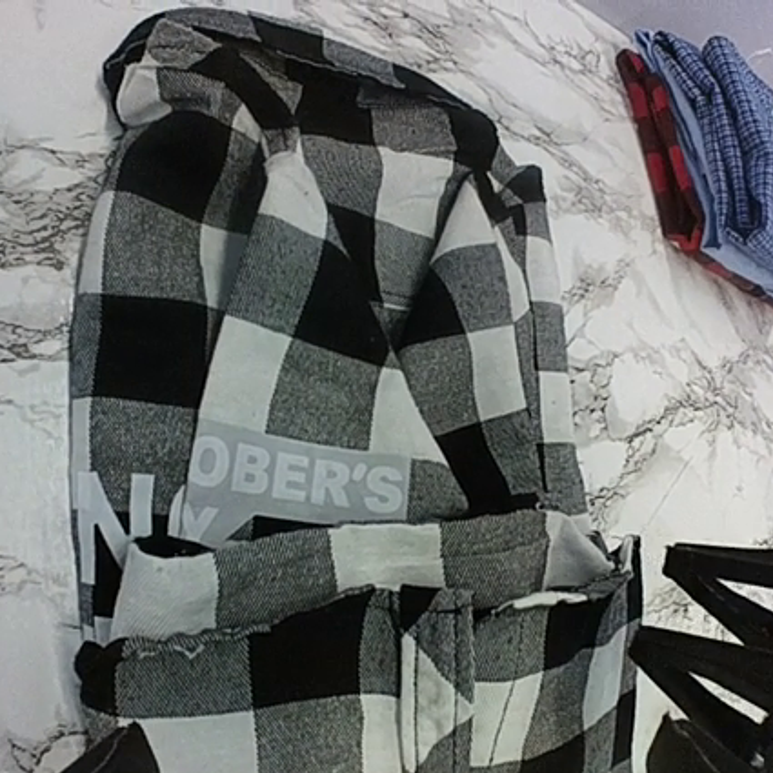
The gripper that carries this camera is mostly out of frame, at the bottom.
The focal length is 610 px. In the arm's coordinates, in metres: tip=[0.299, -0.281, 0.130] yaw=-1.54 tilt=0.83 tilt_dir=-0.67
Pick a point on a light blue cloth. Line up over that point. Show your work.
Light blue cloth: at (719, 246)
Where the gripper would land: (232, 681)
Offset right in the image: about 0.340 m
Offset up in the image: about 0.244 m
Image right, in the arm's axes = (cos(yaw), sin(yaw)) = (cos(-1.54), sin(-1.54)) = (0.031, -1.000)
Image up, in the arm's axes = (-sin(yaw), cos(yaw)) = (1.000, 0.031)
Move = offset right * image right + offset up * image up = 0.340 * (0.031, -1.000) + 0.244 * (1.000, 0.031) = (0.255, -0.332) m
Target = tip + move = (0.299, -0.281) + (0.255, -0.332) = (0.554, -0.613) m
Distance to move = sqrt(0.255^2 + (-0.332)^2) = 0.419 m
Already lined up (within 0.02 m)? 0.419 >= 0.02, so no
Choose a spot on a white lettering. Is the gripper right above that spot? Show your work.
White lettering: at (290, 464)
Where the gripper would land: (232, 681)
Offset right in the image: about 0.028 m
Offset up in the image: about 0.067 m
Image right, in the arm's axes = (cos(yaw), sin(yaw)) = (cos(-1.54), sin(-1.54)) = (0.031, -1.000)
Image up, in the arm's axes = (-sin(yaw), cos(yaw)) = (1.000, 0.031)
Move = offset right * image right + offset up * image up = 0.028 * (0.031, -1.000) + 0.067 * (1.000, 0.031) = (0.068, -0.026) m
Target = tip + move = (0.299, -0.281) + (0.068, -0.026) = (0.367, -0.307) m
Distance to move = sqrt(0.068^2 + (-0.026)^2) = 0.073 m
Lined up (within 0.02 m)? 0.073 >= 0.02, so no
